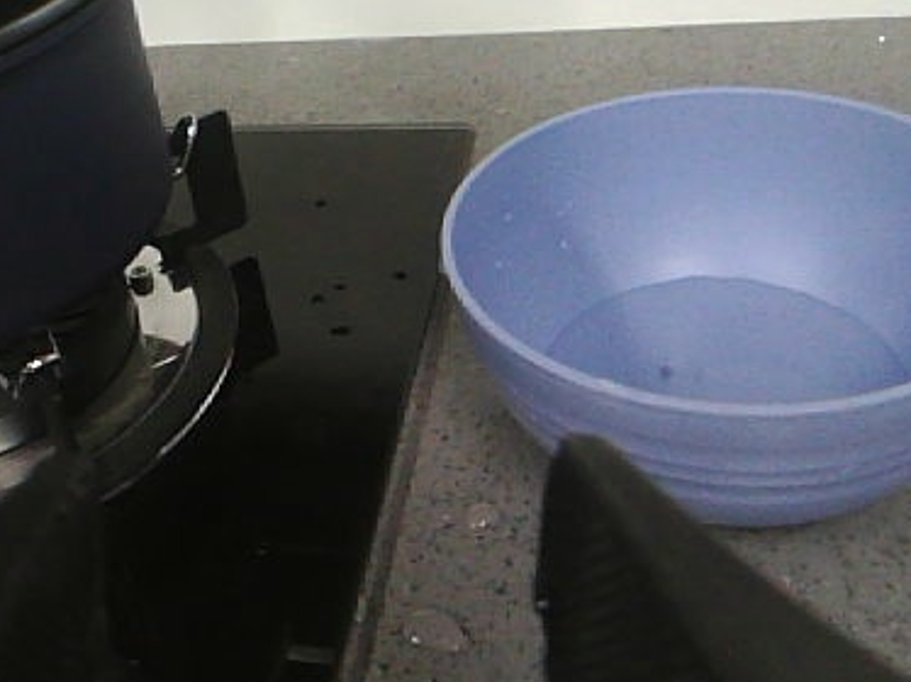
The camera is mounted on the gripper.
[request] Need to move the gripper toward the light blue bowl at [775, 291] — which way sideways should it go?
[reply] right
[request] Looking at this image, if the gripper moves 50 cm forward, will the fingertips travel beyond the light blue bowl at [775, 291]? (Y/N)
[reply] Y
